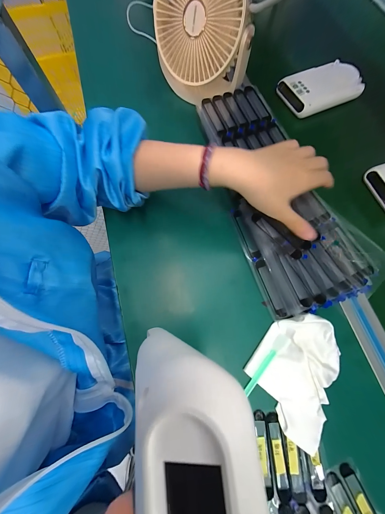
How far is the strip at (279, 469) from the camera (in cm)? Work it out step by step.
Opposite edges: (273, 412), (286, 513)
True span ≈ 11.8 cm
Span in pixels = √((286 − 273)² + (513 − 412)²) = 102 px
Focal length ≈ 200 px
Depth = focal length × true span / span in pixels = 200 × 11.8 / 102 = 23.1 cm
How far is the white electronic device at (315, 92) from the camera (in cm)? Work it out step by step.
Opposite edges: (282, 100), (359, 72)
True span ≈ 16.2 cm
Span in pixels = √((359 − 282)² + (100 − 72)²) = 82 px
Depth = focal length × true span / span in pixels = 200 × 16.2 / 82 = 39.5 cm
